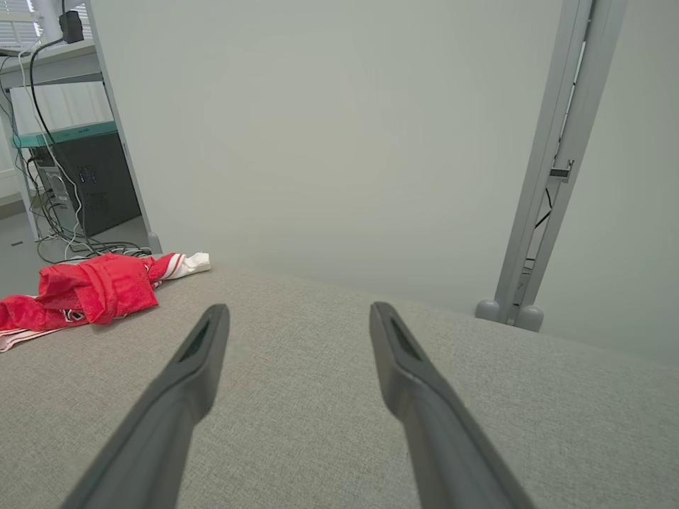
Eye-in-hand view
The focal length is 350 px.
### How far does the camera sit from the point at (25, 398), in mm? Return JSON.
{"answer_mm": 291}

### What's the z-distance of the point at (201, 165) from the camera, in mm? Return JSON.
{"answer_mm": 872}

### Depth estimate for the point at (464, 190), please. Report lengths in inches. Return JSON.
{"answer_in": 25.6}

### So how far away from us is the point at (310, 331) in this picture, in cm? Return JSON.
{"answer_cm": 39.3}

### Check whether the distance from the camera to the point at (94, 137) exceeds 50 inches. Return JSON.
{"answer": true}

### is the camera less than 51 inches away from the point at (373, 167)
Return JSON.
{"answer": true}

